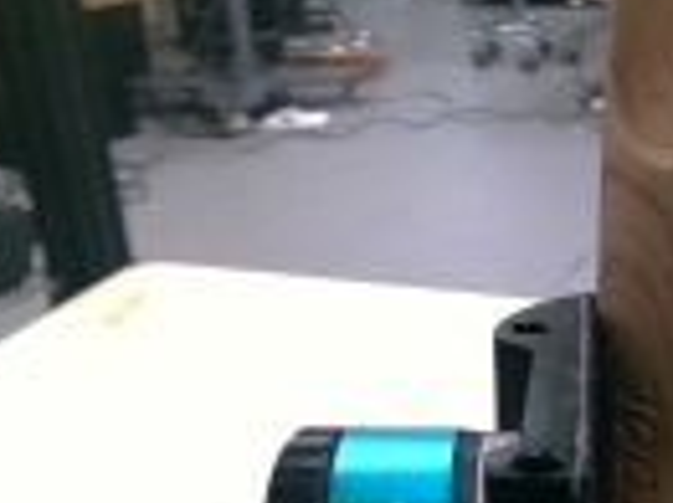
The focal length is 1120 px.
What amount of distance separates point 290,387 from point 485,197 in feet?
7.492

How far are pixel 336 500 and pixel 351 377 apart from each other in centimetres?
48.4

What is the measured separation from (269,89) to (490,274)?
1.508 metres

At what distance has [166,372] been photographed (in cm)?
59.1

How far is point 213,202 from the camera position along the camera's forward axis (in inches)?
114.01

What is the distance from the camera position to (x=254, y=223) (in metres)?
2.742

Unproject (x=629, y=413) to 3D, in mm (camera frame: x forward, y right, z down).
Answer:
(91, 25, 14)

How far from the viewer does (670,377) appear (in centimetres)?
8.8

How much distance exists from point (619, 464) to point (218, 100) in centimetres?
354.3

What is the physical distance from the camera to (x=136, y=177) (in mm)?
3145

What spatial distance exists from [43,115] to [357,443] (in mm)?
1384

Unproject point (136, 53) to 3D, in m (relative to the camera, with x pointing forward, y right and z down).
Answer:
(3.677, -0.576, -0.594)

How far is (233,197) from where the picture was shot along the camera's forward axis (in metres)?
2.941

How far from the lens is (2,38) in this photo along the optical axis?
1.397 metres

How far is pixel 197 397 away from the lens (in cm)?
56.0

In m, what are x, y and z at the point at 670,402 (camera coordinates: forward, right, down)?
(0.088, 0.027, 0.012)

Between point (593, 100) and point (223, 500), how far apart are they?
128.85 inches

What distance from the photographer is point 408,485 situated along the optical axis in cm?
8.3
